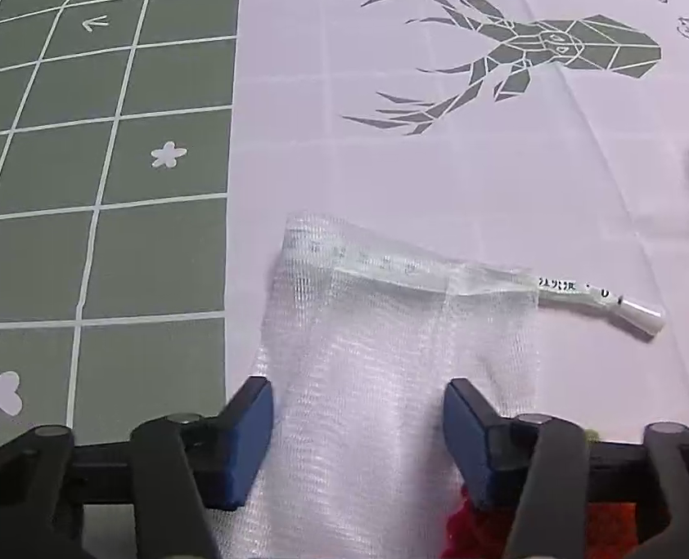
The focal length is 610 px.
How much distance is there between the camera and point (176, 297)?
189 mm

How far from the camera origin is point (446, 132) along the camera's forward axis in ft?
0.741

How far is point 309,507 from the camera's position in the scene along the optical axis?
0.152 meters

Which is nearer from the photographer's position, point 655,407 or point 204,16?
point 655,407

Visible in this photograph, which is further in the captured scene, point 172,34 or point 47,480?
point 172,34

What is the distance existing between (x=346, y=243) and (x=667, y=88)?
0.174 metres

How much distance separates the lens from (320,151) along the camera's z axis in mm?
222

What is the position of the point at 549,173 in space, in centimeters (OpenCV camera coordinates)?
(7.6, -3.9, 21.5)

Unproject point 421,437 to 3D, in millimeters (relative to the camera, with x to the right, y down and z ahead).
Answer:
(21, 43, 161)

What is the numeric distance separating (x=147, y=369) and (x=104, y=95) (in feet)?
0.435

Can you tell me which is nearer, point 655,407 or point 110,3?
point 655,407

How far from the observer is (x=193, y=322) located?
7.28 inches

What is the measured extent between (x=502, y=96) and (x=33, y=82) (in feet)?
0.697

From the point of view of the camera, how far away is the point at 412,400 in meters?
0.166

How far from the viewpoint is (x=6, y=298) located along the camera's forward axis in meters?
0.189

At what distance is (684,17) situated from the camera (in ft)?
0.909

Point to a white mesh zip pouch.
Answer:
[404,357]
